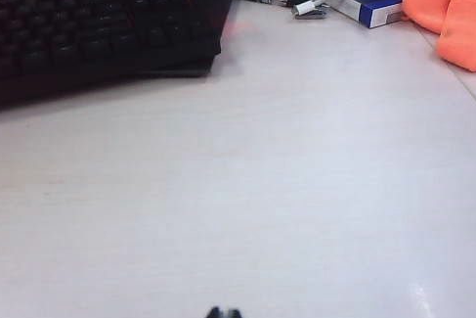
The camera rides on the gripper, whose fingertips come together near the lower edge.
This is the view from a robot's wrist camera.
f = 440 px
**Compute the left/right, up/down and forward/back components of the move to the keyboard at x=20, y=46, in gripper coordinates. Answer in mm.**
left 198mm, down 33mm, forward 292mm

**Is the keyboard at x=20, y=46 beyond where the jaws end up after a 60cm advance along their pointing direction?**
no

